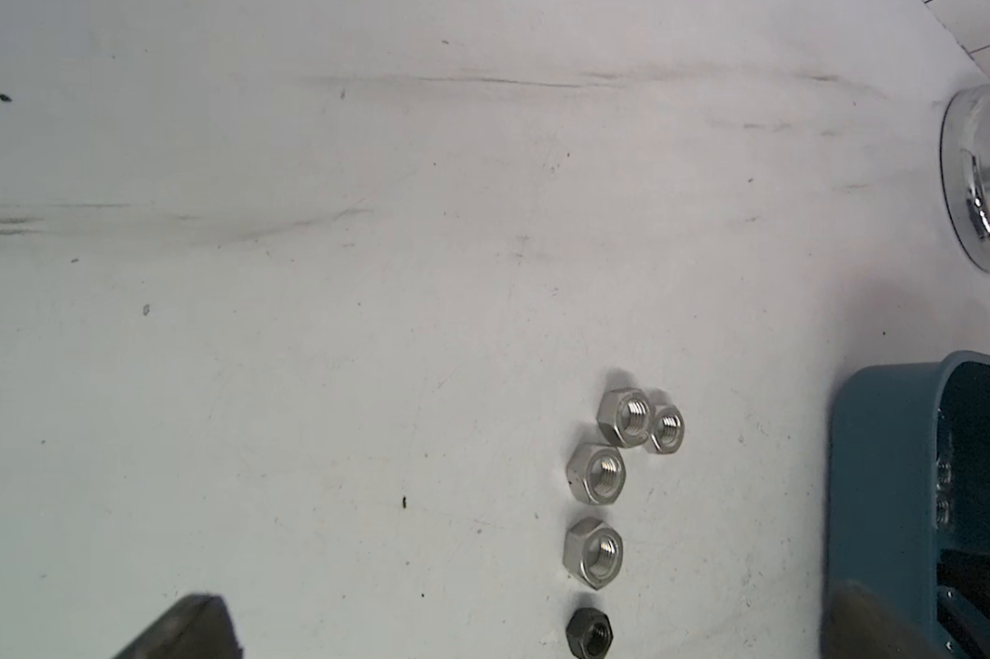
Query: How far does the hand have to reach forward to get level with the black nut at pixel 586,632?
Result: 11.0 cm
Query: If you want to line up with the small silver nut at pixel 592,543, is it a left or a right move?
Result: right
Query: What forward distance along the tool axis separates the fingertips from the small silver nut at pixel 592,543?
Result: 13.7 cm
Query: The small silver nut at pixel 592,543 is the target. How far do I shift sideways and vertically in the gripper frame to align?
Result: right 4.3 cm and down 14.8 cm
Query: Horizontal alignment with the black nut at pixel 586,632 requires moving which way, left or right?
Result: right
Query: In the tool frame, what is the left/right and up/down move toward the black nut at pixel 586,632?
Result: right 3.8 cm and down 16.8 cm
